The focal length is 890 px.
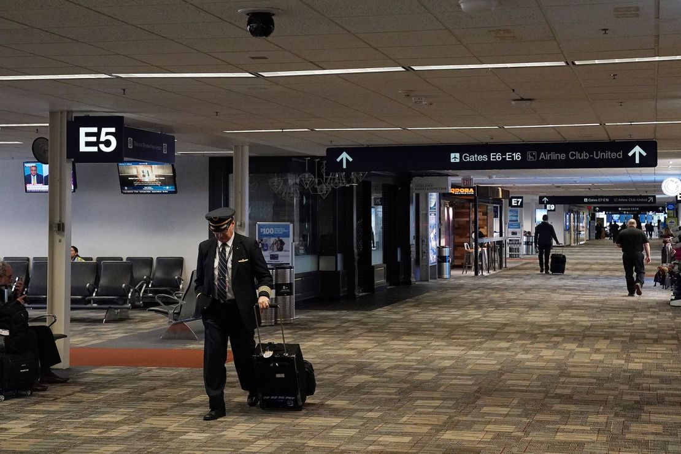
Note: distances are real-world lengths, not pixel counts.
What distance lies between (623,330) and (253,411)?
21.9ft

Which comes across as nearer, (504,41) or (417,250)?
(504,41)

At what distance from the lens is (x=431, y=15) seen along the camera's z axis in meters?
5.30

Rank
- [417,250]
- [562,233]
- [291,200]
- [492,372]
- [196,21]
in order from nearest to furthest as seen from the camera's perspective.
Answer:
1. [196,21]
2. [492,372]
3. [291,200]
4. [417,250]
5. [562,233]

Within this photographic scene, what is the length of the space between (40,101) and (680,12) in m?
6.16

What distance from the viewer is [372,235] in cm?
1898

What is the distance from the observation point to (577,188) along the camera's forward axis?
33.4 m

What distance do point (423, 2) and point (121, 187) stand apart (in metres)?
12.5

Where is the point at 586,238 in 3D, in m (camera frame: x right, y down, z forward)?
(19.93, 0.97, 72.38)

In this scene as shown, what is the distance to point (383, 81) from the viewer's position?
7809 mm

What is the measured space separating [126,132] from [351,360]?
3.57 m

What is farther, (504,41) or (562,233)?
(562,233)

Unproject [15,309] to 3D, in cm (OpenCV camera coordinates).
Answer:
(-270, 69, 741)

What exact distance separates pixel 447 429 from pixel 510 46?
270 centimetres

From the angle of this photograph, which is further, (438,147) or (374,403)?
(438,147)

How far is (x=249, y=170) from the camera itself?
1633 cm

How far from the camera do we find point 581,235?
69250 millimetres

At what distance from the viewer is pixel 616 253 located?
41.4 meters

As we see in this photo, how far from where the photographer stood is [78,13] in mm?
5281

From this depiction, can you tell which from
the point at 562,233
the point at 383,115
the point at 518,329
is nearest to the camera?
the point at 383,115

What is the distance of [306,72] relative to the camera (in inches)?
289

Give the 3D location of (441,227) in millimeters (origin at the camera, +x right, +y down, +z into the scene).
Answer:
(2884, 26, 25500)

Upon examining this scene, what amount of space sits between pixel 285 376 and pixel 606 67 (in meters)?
3.48
